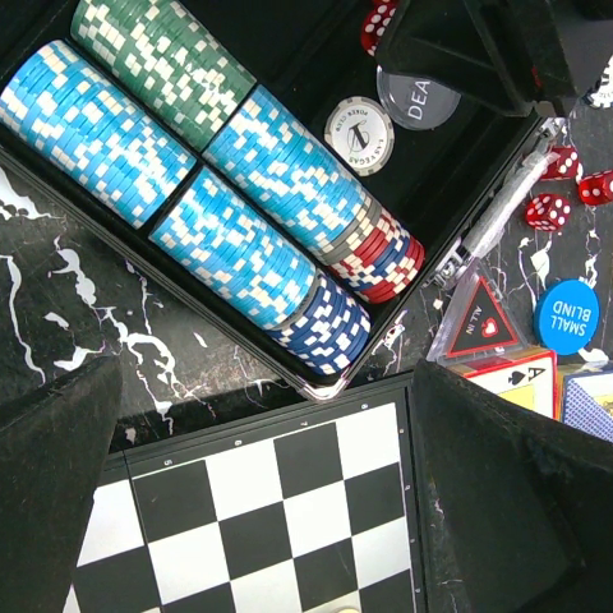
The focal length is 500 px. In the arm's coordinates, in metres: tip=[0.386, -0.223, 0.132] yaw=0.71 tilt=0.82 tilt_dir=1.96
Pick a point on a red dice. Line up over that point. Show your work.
Red dice: at (547, 211)
Spot straight below the gripper: (197, 323)
Gap right in the picture ≈ 0.204 m
Gap up in the picture ≈ 0.062 m
Picture right, in the arm's axes = (cos(yaw), sin(yaw)) = (cos(0.71), sin(0.71)) = (0.758, 0.652)
Picture up, in the arm's axes = (-sin(yaw), cos(yaw)) = (-0.652, 0.758)
Move = gap right * picture right + gap up * picture up = 0.204 * (0.758, 0.652) + 0.062 * (-0.652, 0.758) = (0.114, 0.180) m
New position = tip + move = (0.386, -0.223) + (0.114, 0.180) = (0.500, -0.043) m
Length of the move = sqrt(0.114^2 + 0.180^2) = 0.213 m
Lined up before the move (within 0.02 m)? 0.213 >= 0.02, so no
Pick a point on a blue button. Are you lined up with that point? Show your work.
Blue button: at (567, 313)
Spot straight below the gripper: (197, 323)
Gap right in the picture ≈ 0.240 m
Gap up in the picture ≈ -0.001 m
Picture right, in the arm's axes = (cos(yaw), sin(yaw)) = (cos(0.71), sin(0.71)) = (0.758, 0.652)
Picture up, in the arm's axes = (-sin(yaw), cos(yaw)) = (-0.652, 0.758)
Move = gap right * picture right + gap up * picture up = 0.240 * (0.758, 0.652) + (-0.001) * (-0.652, 0.758) = (0.183, 0.156) m
New position = tip + move = (0.386, -0.223) + (0.183, 0.156) = (0.569, -0.067) m
Length of the move = sqrt(0.183^2 + 0.156^2) = 0.240 m
Lined up (within 0.02 m)? 0.240 >= 0.02, so no
